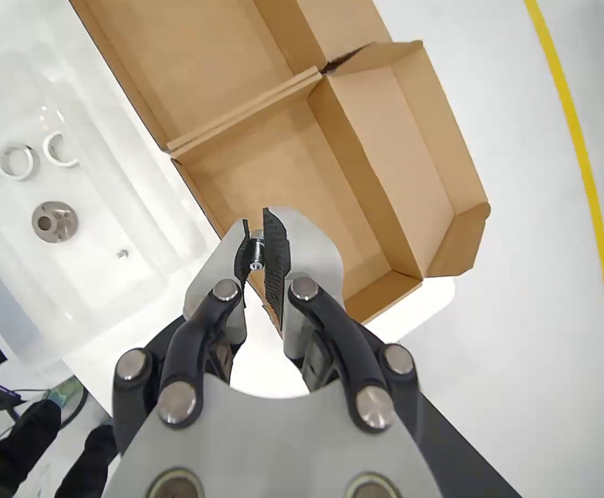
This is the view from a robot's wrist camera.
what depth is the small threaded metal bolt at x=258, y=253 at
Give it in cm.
12.2 centimeters.
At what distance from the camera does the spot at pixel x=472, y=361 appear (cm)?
65.4 centimeters.
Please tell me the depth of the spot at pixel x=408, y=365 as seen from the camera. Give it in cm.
7.5 centimeters.
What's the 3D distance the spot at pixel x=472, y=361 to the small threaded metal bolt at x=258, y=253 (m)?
0.728 meters.
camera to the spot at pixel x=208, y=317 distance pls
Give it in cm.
7.8 centimeters.
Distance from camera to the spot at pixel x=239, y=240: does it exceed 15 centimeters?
No.
